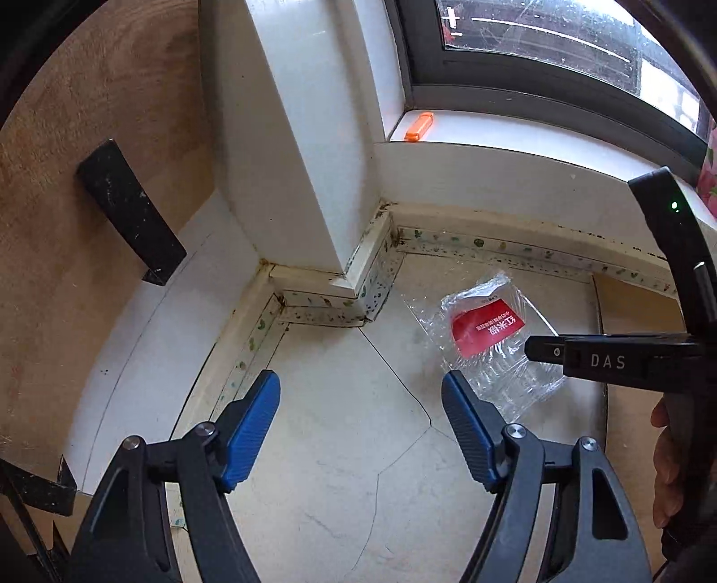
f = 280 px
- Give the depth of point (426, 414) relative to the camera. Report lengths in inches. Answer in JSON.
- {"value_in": 7.5}
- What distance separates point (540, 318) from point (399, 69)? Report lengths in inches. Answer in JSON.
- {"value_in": 11.5}
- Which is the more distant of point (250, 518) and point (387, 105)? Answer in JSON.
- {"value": "point (387, 105)"}
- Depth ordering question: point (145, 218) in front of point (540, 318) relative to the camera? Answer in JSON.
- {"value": true}
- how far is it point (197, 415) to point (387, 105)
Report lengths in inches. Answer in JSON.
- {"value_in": 12.6}
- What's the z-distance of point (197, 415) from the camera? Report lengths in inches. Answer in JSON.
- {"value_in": 7.4}
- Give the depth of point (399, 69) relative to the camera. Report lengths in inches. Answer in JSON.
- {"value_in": 8.6}
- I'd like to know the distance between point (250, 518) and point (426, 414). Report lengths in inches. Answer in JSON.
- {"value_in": 6.6}
